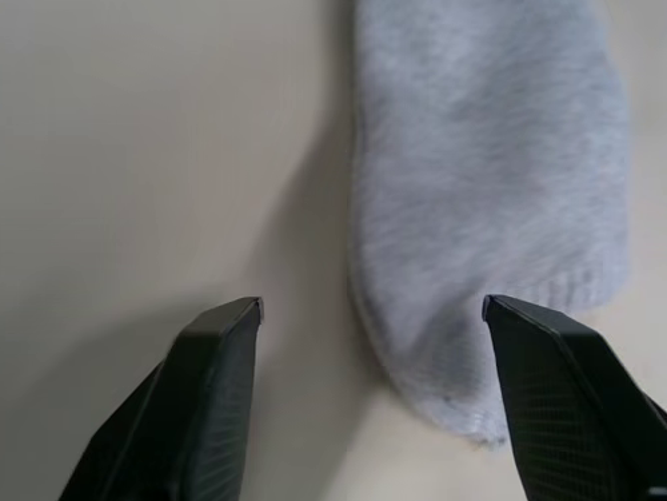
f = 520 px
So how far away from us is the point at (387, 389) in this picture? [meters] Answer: 0.108 meters.
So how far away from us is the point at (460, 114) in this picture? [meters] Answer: 0.130 meters.
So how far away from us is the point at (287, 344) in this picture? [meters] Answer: 0.108 meters.
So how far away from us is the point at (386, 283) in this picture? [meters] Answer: 0.109 meters.
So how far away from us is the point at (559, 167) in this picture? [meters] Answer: 0.129 meters.
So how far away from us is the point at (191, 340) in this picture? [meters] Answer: 0.075 meters.
